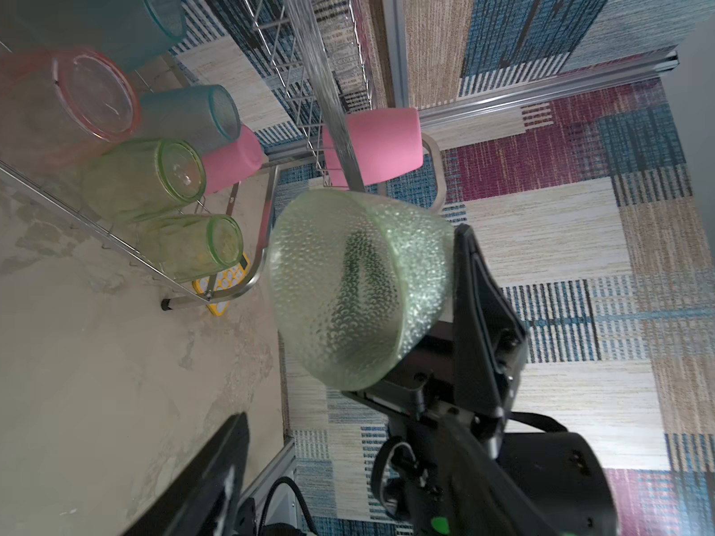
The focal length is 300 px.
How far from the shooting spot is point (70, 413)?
0.298 m

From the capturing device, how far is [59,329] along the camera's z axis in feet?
0.963

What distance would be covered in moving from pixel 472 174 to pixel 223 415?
724 millimetres

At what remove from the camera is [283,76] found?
592 mm

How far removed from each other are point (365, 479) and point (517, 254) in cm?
62.7

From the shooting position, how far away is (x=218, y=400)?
52.1 cm

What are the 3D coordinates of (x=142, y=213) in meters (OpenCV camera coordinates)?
(-0.228, -0.054, 0.304)

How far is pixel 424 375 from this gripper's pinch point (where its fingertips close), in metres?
0.090

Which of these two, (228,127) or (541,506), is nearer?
(541,506)

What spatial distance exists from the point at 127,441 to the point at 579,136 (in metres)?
0.973

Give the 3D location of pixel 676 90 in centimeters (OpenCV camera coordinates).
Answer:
(66.8, -34.9, 65.8)

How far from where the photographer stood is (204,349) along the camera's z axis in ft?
1.636

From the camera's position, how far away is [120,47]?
0.258 meters

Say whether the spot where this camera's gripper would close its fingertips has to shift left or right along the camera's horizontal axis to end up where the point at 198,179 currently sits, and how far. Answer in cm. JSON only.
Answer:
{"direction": "left", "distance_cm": 16.8}

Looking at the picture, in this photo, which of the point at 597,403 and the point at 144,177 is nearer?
the point at 144,177

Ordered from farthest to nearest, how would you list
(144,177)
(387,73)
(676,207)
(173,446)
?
(676,207)
(387,73)
(173,446)
(144,177)

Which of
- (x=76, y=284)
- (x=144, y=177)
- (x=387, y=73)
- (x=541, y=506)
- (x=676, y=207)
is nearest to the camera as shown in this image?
(x=541, y=506)

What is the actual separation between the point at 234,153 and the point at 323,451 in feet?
2.322

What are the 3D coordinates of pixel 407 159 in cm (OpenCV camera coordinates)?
(5.3, -11.0, 32.5)

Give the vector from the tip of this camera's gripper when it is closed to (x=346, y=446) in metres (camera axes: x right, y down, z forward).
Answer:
(-0.026, 0.374, 0.676)

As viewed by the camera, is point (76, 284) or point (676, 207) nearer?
point (76, 284)

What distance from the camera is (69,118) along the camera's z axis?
20.3 cm

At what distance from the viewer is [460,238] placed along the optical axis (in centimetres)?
14.7

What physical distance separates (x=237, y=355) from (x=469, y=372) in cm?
54.2

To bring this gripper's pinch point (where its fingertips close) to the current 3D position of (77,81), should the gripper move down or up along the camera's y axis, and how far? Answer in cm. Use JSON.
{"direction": "up", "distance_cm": 17.4}

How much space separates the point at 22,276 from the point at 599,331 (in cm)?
92.0

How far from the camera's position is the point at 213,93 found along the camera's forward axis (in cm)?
31.8
